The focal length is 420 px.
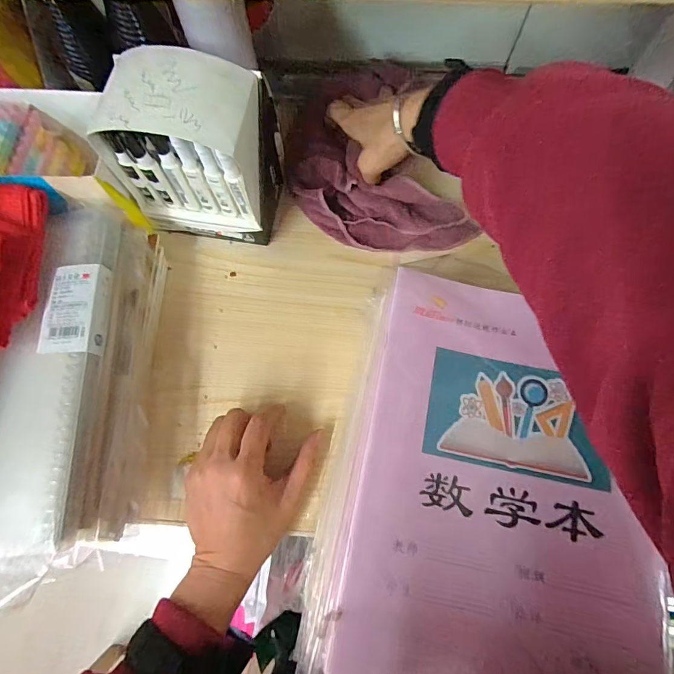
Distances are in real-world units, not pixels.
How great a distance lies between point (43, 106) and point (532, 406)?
1.639 ft

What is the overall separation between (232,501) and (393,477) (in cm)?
12.9

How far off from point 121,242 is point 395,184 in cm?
26.6

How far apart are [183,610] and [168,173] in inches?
13.89

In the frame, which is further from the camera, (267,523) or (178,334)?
(178,334)

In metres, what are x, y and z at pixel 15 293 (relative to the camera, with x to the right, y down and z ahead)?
(-0.253, -0.035, 0.330)

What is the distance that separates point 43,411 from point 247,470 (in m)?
0.165

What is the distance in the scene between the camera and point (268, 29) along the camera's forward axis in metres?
0.452

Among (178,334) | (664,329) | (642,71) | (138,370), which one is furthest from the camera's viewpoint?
(642,71)

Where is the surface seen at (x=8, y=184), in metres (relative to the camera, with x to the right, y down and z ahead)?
(-0.274, -0.127, 0.350)

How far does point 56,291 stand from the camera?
345 mm

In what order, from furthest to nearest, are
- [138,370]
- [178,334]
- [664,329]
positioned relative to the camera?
1. [178,334]
2. [138,370]
3. [664,329]

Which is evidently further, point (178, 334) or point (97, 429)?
point (178, 334)

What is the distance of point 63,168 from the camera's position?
1.397 ft

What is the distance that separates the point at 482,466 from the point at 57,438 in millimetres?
305

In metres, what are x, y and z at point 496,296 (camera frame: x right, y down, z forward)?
(0.115, -0.029, 0.301)

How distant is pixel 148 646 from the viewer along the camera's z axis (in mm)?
294

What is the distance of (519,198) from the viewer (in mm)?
237

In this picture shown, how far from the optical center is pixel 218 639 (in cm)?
30.0

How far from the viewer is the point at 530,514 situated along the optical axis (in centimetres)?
25.9

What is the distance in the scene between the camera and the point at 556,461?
26.8cm

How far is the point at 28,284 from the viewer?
33.7 cm
